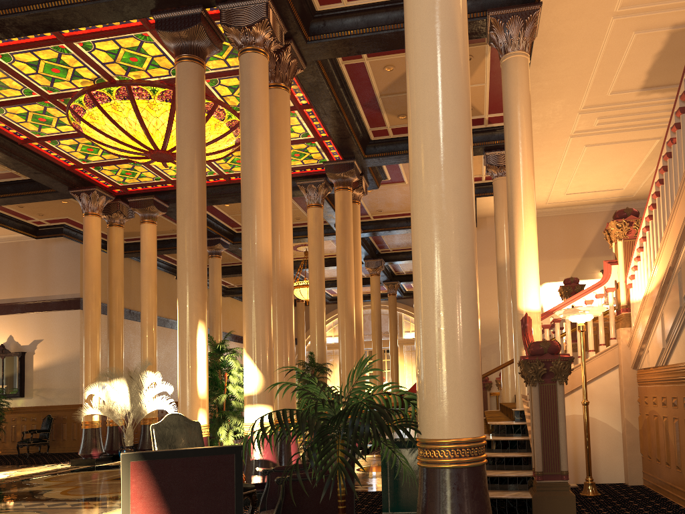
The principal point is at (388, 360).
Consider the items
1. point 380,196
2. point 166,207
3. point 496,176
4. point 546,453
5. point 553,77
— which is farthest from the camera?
point 380,196

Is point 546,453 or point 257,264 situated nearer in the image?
point 546,453

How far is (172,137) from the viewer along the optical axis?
9.82 meters

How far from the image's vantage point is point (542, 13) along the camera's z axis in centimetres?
801

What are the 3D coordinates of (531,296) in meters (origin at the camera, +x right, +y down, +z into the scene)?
(1.74, -0.78, 7.09)

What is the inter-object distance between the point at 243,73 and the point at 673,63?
272 inches

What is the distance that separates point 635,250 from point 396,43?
4295mm

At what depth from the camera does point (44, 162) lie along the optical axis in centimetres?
1155

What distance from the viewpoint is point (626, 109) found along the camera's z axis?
1081 cm

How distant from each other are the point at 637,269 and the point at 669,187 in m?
1.37

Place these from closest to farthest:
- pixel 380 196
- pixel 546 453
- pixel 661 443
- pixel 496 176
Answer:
pixel 546 453, pixel 661 443, pixel 496 176, pixel 380 196

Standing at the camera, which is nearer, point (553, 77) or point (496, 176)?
point (553, 77)

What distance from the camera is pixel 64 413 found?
53.5 feet

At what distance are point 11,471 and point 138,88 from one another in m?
7.80

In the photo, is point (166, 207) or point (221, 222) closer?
point (166, 207)

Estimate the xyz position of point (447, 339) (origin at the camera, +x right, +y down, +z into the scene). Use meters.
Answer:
(0.30, -0.11, 2.96)

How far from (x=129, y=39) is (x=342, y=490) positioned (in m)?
7.71

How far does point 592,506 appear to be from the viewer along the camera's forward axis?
5.67m

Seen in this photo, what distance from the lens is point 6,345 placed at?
16724mm

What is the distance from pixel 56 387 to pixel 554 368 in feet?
51.2

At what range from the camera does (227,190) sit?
43.8ft

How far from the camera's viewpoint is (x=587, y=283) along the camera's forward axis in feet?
53.8

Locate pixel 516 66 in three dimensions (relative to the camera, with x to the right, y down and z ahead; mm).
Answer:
(1555, -3676, 7274)
